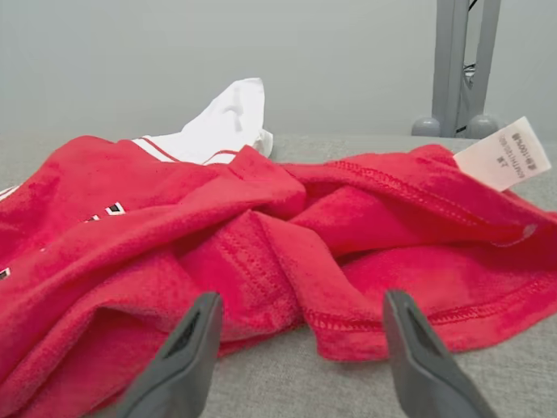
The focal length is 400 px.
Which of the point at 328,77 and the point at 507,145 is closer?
the point at 507,145

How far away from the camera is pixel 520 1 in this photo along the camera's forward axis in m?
0.44

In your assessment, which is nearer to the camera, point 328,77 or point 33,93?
point 328,77

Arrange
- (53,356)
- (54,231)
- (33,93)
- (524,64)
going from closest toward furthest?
(53,356) < (54,231) < (524,64) < (33,93)

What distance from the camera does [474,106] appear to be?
526 millimetres

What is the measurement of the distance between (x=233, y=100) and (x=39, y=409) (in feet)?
0.85

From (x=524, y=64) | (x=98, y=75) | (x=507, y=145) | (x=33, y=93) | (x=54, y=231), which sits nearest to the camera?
(x=507, y=145)

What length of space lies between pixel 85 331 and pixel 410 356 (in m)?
0.12

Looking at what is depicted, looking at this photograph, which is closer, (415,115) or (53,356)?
(53,356)

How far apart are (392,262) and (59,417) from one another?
0.14m

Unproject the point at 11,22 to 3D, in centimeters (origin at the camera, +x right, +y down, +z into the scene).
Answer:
(-46.4, -32.5, 71.8)

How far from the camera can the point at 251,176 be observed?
196 mm

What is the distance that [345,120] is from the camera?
0.60 metres

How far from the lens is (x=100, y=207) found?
23.3 cm

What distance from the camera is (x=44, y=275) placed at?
0.460 feet

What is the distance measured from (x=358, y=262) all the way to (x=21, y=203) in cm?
20.5

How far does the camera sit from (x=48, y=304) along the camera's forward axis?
0.434 feet

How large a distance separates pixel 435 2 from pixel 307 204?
40.8 centimetres

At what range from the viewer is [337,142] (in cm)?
31.7

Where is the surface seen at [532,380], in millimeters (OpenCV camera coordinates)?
(89, 60, 132)

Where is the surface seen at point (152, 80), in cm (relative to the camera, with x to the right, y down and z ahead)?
(-20.9, -21.4, 68.7)

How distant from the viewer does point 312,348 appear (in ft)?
0.52

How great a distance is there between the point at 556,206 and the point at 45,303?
239mm
